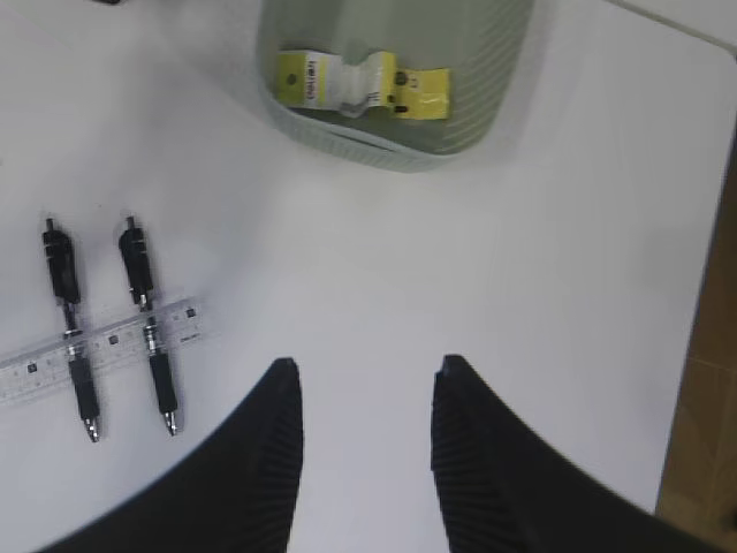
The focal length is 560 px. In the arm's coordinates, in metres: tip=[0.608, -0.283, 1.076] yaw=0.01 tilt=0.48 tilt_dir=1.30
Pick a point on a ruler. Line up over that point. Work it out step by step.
Ruler: at (37, 371)
Where the gripper would land: (300, 303)
Error right in the picture ≈ -0.166 m
Error up in the picture ≈ -0.040 m
Picture right, in the arm's axes = (cos(yaw), sin(yaw)) = (cos(0.01), sin(0.01)) = (1.000, 0.010)
Picture up, in the arm's axes = (-sin(yaw), cos(yaw)) = (-0.010, 1.000)
Move = error right × picture right + error up × picture up = -0.166 × (1.000, 0.010) + (-0.040) × (-0.010, 1.000) = (-0.166, -0.042) m
Target = tip + move = (0.608, -0.283) + (-0.166, -0.042) = (0.442, -0.325) m
Distance to move = √((-0.166)² + (-0.042)²) = 0.171 m
Lined up before moving (within 0.02 m)? 0.171 ≥ 0.02, so no
